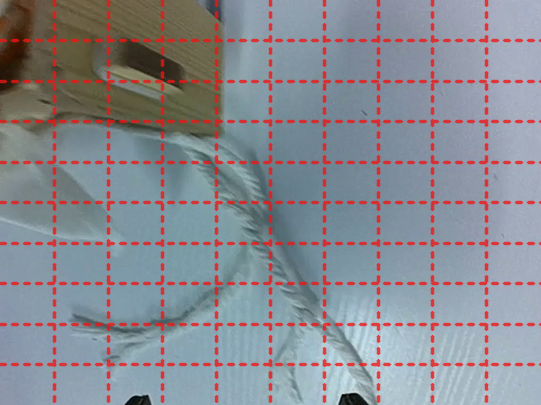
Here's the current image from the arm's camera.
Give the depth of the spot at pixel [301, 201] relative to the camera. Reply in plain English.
The camera is 17.5 centimetres from the spot at pixel [301, 201].
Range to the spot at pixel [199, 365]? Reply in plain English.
It's about 19.8 centimetres away.
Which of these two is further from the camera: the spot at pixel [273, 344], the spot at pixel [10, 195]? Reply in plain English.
The spot at pixel [273, 344] is farther.
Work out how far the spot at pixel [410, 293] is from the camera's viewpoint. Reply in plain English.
Roughly 16.2 centimetres.
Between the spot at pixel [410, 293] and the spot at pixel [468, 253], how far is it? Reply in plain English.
It comes to 3.3 centimetres.
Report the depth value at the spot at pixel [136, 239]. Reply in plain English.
Roughly 20.4 centimetres.
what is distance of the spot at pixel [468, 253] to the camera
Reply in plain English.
Roughly 15.3 centimetres.
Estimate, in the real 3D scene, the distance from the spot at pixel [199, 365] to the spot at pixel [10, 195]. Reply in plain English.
It's about 14.2 centimetres.
